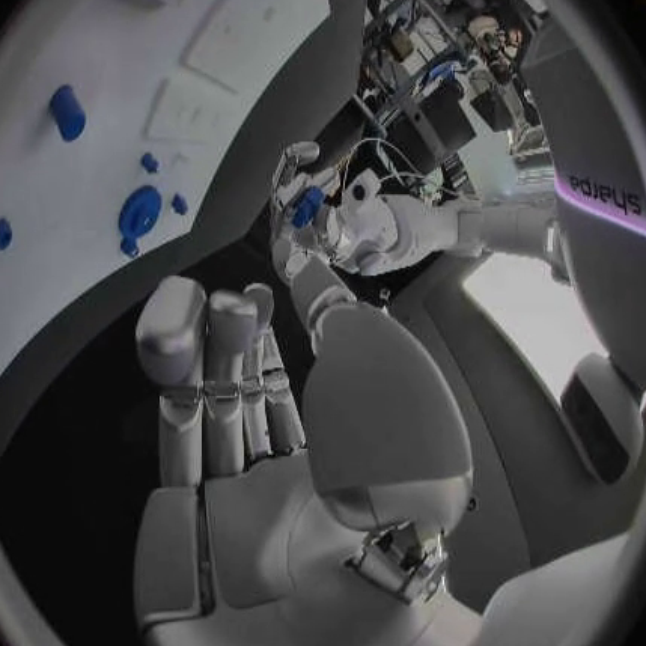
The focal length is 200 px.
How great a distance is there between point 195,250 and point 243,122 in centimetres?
28.5

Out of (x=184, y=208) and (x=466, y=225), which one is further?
(x=466, y=225)

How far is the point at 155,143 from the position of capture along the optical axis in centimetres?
13.1

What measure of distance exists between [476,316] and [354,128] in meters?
1.685

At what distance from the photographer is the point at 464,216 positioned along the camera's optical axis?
34.8 centimetres

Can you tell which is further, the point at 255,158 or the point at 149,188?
the point at 255,158

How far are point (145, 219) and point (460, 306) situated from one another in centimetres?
237.1

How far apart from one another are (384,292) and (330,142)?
2155mm

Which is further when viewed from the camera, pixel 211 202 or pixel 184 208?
pixel 211 202

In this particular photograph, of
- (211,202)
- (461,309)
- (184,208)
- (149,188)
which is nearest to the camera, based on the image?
(149,188)

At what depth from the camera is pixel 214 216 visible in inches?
15.57

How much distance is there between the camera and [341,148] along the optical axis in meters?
1.143

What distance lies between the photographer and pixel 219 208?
390 millimetres

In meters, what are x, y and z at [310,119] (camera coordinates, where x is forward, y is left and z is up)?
(0.433, 0.023, 0.429)

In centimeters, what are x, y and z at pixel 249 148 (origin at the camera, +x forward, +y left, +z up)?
(31.7, 13.5, 27.0)

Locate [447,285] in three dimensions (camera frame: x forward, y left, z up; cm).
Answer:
(214.9, -148.6, 36.7)

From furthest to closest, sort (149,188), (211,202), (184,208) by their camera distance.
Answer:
(211,202) > (184,208) > (149,188)

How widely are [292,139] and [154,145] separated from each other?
406 millimetres

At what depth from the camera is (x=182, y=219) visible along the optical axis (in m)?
0.282

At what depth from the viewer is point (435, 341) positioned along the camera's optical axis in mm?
1935

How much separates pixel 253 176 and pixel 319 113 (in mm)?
234

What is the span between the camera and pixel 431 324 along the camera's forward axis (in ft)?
6.861

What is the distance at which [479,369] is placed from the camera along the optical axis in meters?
1.408
